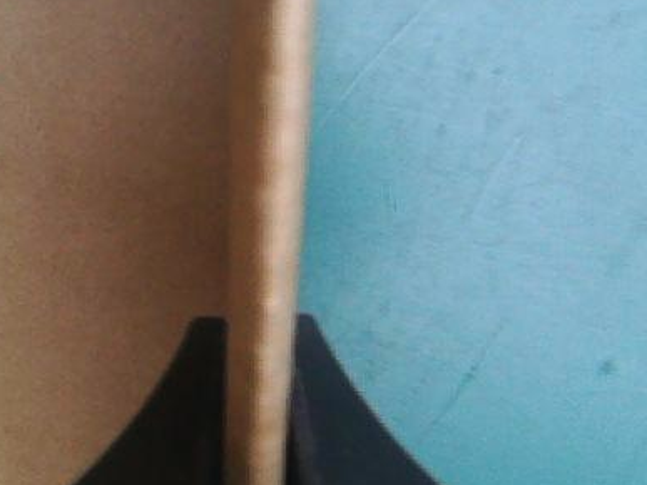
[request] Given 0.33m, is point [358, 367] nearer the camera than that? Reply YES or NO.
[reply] YES
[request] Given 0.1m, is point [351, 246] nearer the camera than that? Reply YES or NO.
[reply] NO
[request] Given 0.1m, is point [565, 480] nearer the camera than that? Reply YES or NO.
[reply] NO
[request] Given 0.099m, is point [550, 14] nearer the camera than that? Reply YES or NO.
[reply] NO
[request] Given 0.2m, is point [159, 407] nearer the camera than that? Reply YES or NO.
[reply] YES
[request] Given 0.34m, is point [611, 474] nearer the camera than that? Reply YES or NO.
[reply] YES
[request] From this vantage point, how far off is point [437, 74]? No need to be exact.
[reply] about 0.21m
